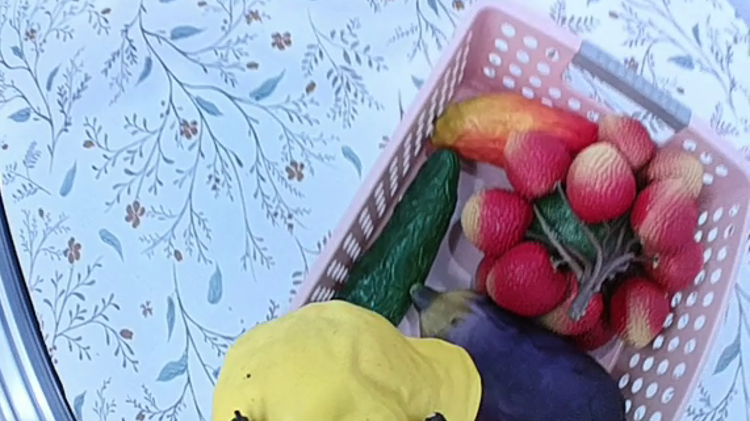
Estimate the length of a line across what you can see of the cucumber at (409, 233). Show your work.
True size ≈ 3.2 cm
Edges: (389, 221), (437, 250)
Size in pixels = sqrt((437 - 389)^2 + (250 - 221)^2) = 56 px
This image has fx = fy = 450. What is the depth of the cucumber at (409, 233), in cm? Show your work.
Distance = focal length * true size / size in pixels = 450 * 3.2 / 56 = 25.7 cm
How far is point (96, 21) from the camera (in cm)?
34.9
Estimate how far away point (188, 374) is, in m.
0.28
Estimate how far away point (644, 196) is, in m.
0.19
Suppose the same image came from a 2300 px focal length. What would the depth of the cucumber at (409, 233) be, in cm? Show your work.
Distance = focal length * true size / size in pixels = 2300 * 3.2 / 56 = 131.4 cm
